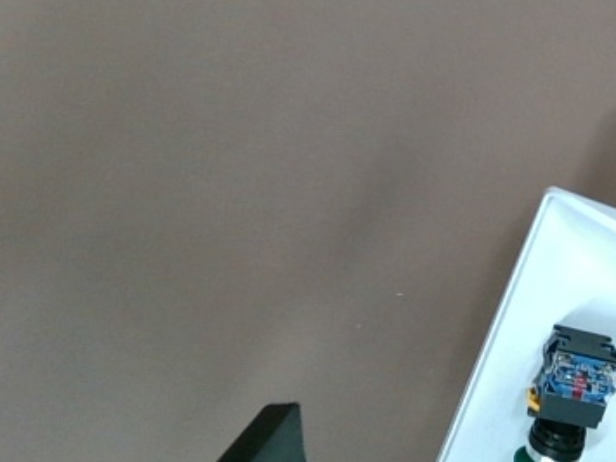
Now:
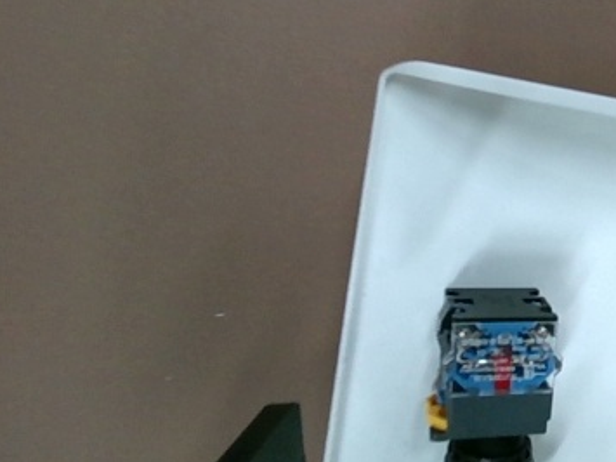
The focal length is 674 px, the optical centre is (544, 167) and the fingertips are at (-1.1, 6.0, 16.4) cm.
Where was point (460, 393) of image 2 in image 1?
[551, 392]
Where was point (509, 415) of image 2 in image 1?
[577, 413]
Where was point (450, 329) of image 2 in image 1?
[553, 352]
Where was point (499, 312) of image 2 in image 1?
[585, 350]
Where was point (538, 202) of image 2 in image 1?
out of view
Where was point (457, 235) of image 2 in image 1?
[569, 293]
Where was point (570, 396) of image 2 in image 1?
out of view
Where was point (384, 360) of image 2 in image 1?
[507, 358]
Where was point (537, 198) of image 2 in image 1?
out of view
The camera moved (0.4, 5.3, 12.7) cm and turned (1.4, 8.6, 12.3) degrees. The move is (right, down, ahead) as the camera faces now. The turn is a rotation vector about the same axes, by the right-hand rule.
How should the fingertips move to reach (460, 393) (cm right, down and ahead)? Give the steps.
In image 1: (551, 392)
Lens distortion: small
With the camera's turn undone = (551, 392) rotated by (-1.4, -8.6, -12.3) degrees = (500, 416)
Shift in x = 500 − 460 = 40 px
Pixels from centre = 500 − 544 = -44 px
Depth = (focal length × move right − pixels from centre × move ahead) / shift = (674 × 0.4 − (-44) × 12.7) / 40 = (269.6 − (-558.8)) / 40 = 828.4 / 40 = 20.7 cm
Right of the camera = (x − centre x) × depth / focal length = (460 − 544) × 20.7 / 674 = -2.6 cm
Down from the camera = (y − centre y) × depth / focal length = (393 − 167) × 20.7 / 674 = 6.9 cm
From the fingertips = (right, down, depth) − fingertips = (-2.6, 6.9, 20.7) − (-1.1, 6.0, 16.4) = (-1.5, 0.9, 4.3) cm
Would the fingertips close on that exact spot? no
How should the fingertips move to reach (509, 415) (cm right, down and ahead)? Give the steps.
In image 1: (577, 413)
Lens distortion: small
With the camera's turn undone = (577, 413) rotated by (-1.4, -8.6, -12.3) degrees = (530, 429)
Shift in x = 530 − 509 = 21 px
Pixels from centre = 530 − 544 = -14 px
Depth = (focal length × move right − pixels from centre × move ahead) / shift = (674 × 0.4 − (-14) × 12.7) / 21 = (269.6 − (-177.8)) / 21 = 447.4 / 21 = 21.3 cm
Right of the camera = (x − centre x) × depth / focal length = (509 − 544) × 21.3 / 674 = -1.1 cm
Down from the camera = (y − centre y) × depth / focal length = (415 − 167) × 21.3 / 674 = 7.8 cm
From the fingertips = (right, down, depth) − fingertips = (-1.1, 7.8, 21.3) − (-1.1, 6.0, 16.4) = (0.0, 1.8, 4.9) cm
Would the fingertips close on that exact spot? no
